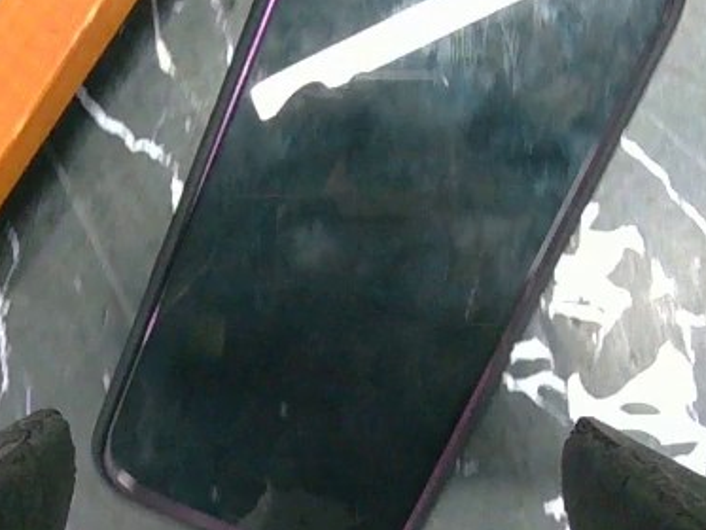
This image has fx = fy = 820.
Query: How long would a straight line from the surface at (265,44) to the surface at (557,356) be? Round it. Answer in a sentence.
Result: The estimated distance from the surface at (557,356) to the surface at (265,44) is 0.09 m.
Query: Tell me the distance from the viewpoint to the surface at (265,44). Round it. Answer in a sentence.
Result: The surface at (265,44) sits 0.16 m from the camera.
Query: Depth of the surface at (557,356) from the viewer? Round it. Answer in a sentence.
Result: The depth of the surface at (557,356) is 0.18 m.
